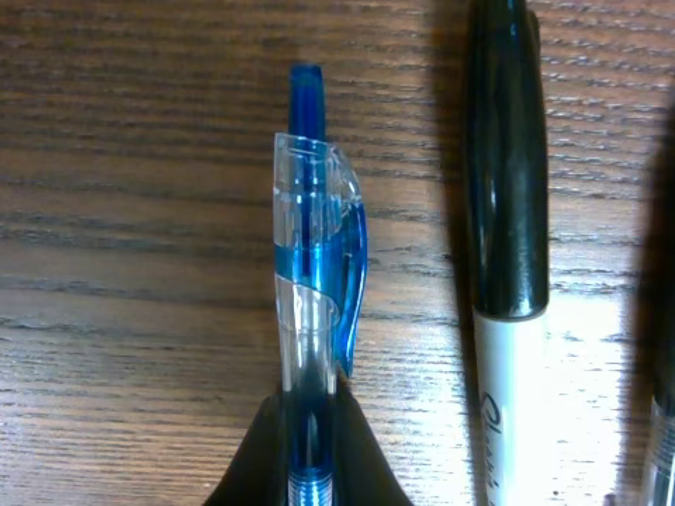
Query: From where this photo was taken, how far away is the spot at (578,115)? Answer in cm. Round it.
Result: The spot at (578,115) sits about 8 cm away.
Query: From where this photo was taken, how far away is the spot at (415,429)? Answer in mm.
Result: Approximately 101 mm.
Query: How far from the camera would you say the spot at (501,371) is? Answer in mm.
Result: Roughly 86 mm from the viewpoint.
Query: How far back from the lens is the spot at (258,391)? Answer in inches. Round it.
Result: Close to 4 in.
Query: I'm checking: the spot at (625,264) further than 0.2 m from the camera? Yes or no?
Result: No
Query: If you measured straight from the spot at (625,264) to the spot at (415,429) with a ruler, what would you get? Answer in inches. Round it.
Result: Straight line: 2 in.
